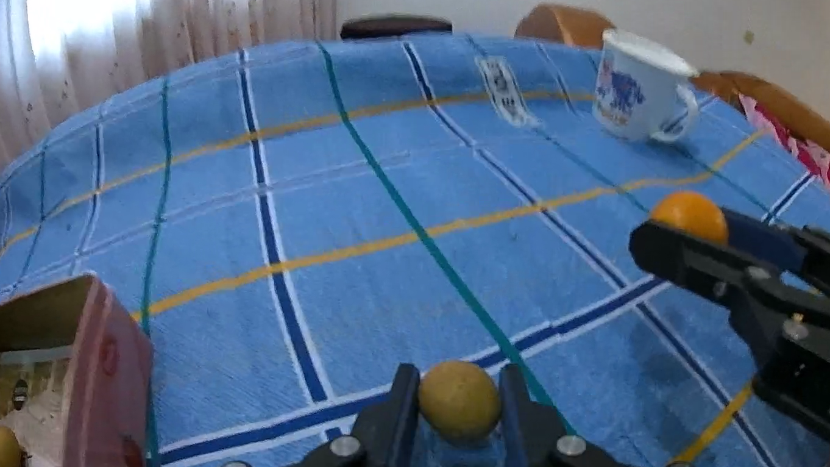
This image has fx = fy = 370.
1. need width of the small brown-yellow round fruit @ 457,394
Looks like 2.6 centimeters.
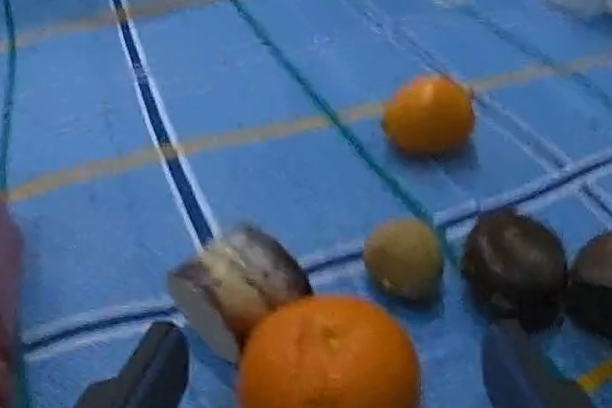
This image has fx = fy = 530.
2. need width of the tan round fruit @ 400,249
Looks like 2.5 centimeters.
